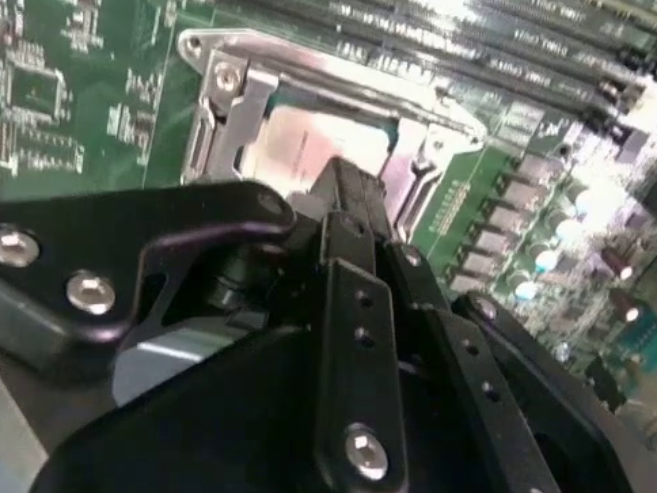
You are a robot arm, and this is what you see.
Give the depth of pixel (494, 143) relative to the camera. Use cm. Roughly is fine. 18 centimeters
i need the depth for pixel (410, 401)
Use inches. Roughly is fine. 4 inches
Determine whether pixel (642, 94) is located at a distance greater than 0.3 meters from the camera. no
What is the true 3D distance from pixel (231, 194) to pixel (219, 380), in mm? 46 millimeters
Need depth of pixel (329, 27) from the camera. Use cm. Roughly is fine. 16 centimeters
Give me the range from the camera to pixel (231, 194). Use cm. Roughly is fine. 11 centimeters
